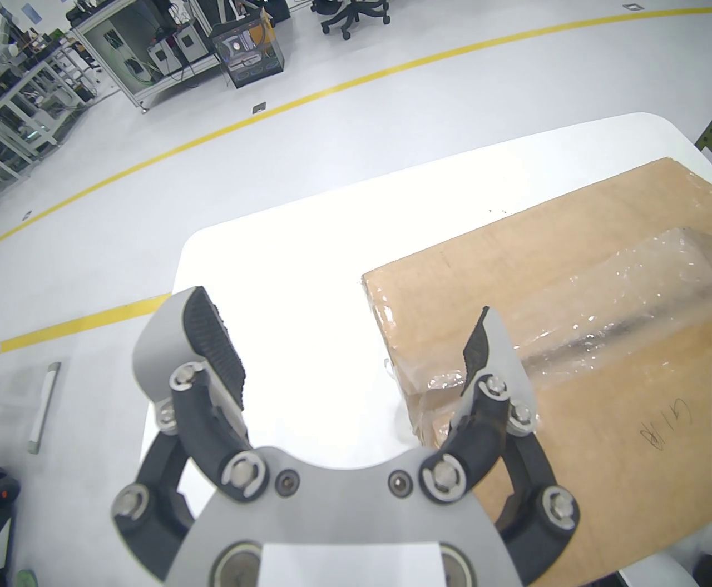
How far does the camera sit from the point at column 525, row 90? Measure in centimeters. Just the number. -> 137.7
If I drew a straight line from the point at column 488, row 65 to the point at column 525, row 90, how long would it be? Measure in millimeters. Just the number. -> 349
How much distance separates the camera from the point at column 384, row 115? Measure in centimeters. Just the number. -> 155.6
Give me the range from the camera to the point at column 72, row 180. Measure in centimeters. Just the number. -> 233.0
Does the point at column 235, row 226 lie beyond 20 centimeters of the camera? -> yes
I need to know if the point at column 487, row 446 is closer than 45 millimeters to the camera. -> no
